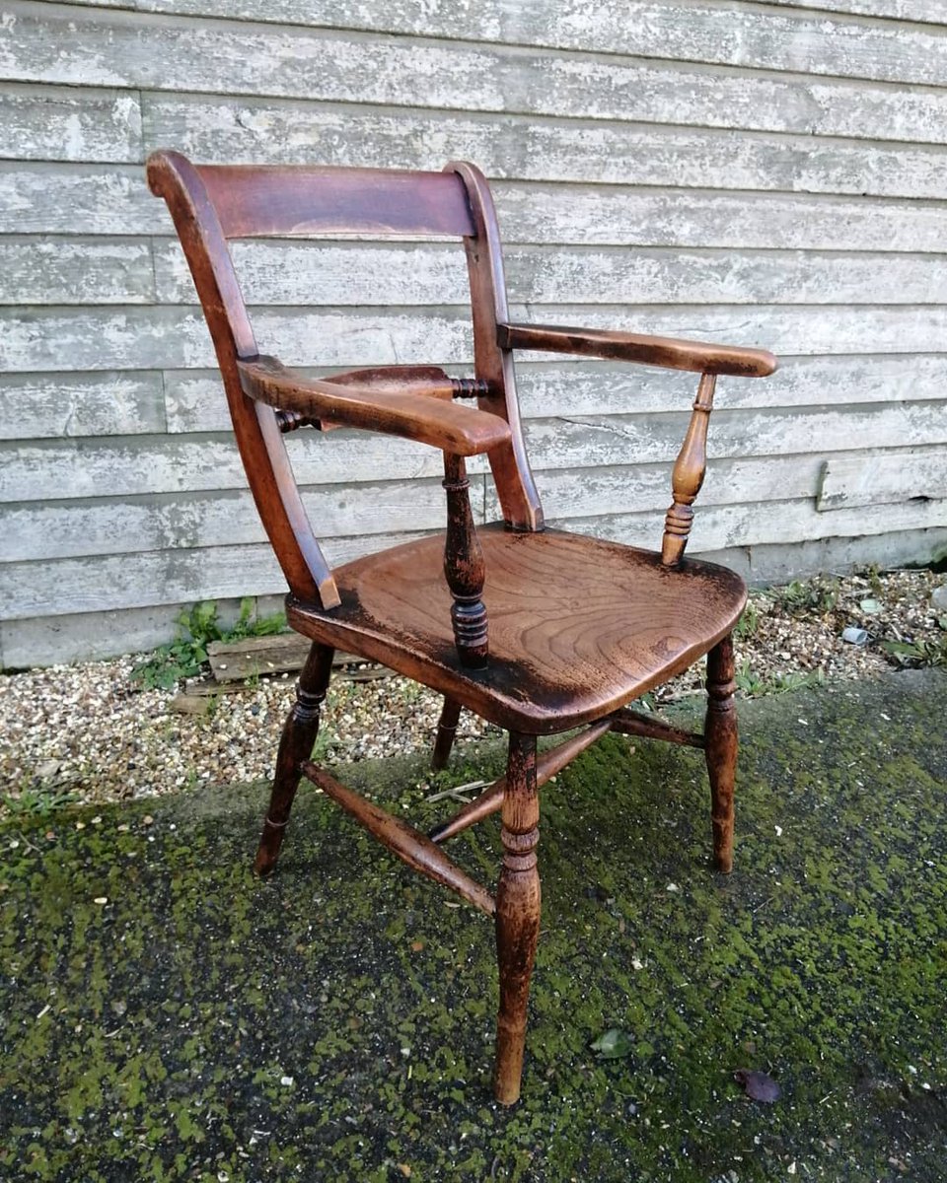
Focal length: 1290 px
What's the depth of the curved back rest located at (x=332, y=212) in this frame, in feet?
=> 4.7
Need the farther of the spot at (x=751, y=777) and the chair foot located at (x=515, y=917) from the camera.
=> spot at (x=751, y=777)
What depth does the camera see the chair back post located at (x=230, y=350) at, in feet?
=> 4.3
Report the depth value at the spot at (x=94, y=924). In feet, please.
=> 5.2
I want the one farther from the camera, the spot at (x=216, y=847) or the spot at (x=114, y=607).
=> spot at (x=114, y=607)
From the chair back post located at (x=230, y=350), how far is the chair foot located at (x=515, y=917), in feet?
=> 2.1
